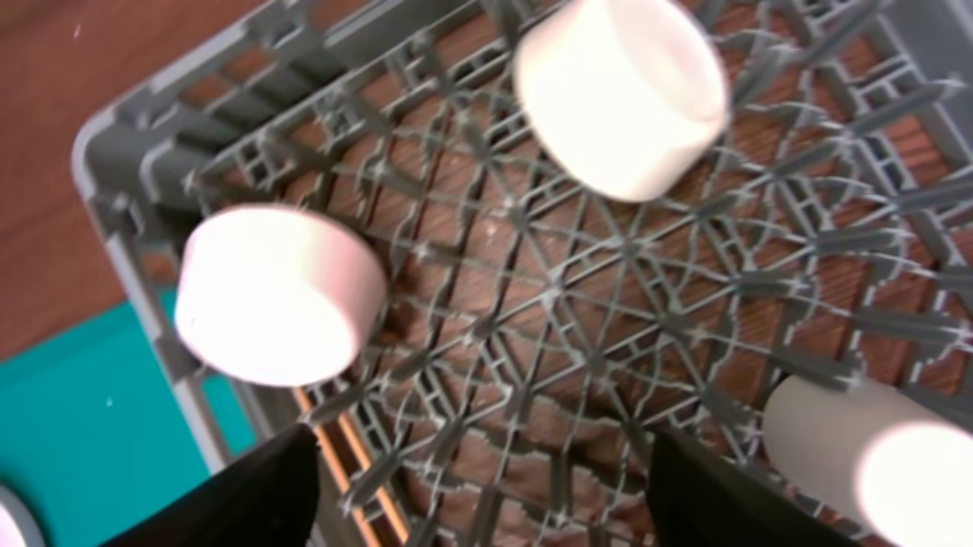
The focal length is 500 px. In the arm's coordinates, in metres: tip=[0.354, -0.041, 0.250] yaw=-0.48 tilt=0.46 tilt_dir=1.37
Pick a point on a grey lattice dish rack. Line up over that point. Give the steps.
Grey lattice dish rack: pixel (575, 333)
Spot straight below the gripper: (533, 325)
Error right in the picture ≈ 0.028 m
Error up in the picture ≈ -0.004 m
Picture right, in the arm's axes = (cos(yaw), sin(yaw)) = (cos(-0.48), sin(-0.48)) = (0.887, -0.462)
Picture up, in the arm's axes = (-sin(yaw), cos(yaw)) = (0.462, 0.887)
Move = error right × picture right + error up × picture up = 0.028 × (0.887, -0.462) + (-0.004) × (0.462, 0.887) = (0.023, -0.016) m
Target = tip + move = (0.354, -0.041) + (0.023, -0.016) = (0.377, -0.057) m
Distance to move = √(0.023² + (-0.016)²) = 0.028 m
Lined up to begin with (within 0.02 m)? 0.028 ≥ 0.02, so no
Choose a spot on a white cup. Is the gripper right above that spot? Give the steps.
White cup: pixel (619, 78)
Spot straight below the gripper: (533, 325)
Error right in the picture ≈ 0.043 m
Error up in the picture ≈ 0.124 m
Picture right, in the arm's axes = (cos(yaw), sin(yaw)) = (cos(-0.48), sin(-0.48)) = (0.887, -0.462)
Picture up, in the arm's axes = (-sin(yaw), cos(yaw)) = (0.462, 0.887)
Move = error right × picture right + error up × picture up = 0.043 × (0.887, -0.462) + 0.124 × (0.462, 0.887) = (0.095, 0.090) m
Target = tip + move = (0.354, -0.041) + (0.095, 0.090) = (0.449, 0.049) m
Distance to move = √(0.095² + 0.090²) = 0.131 m
Lined up (within 0.02 m)? 0.131 ≥ 0.02, so no
